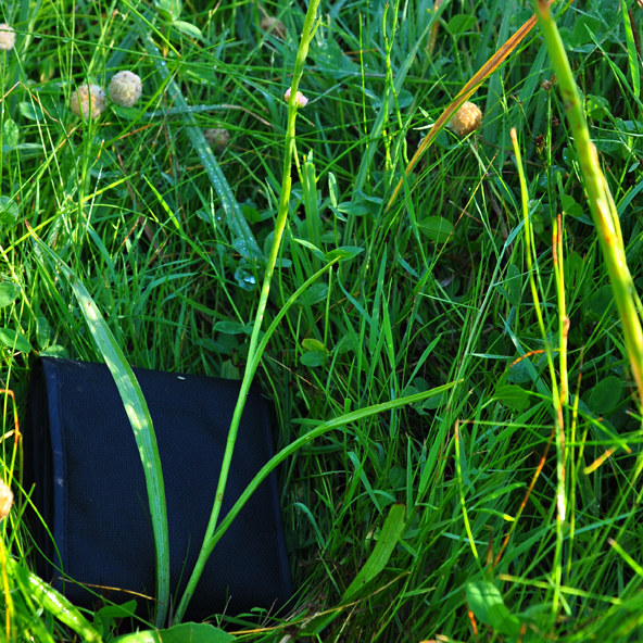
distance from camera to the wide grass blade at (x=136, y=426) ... 58.2 centimetres
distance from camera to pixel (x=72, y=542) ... 58.2 centimetres
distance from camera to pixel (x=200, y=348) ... 68.6 centimetres
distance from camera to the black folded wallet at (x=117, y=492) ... 59.9 centimetres
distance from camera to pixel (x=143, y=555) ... 58.8 centimetres
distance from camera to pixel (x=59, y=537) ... 58.0 centimetres
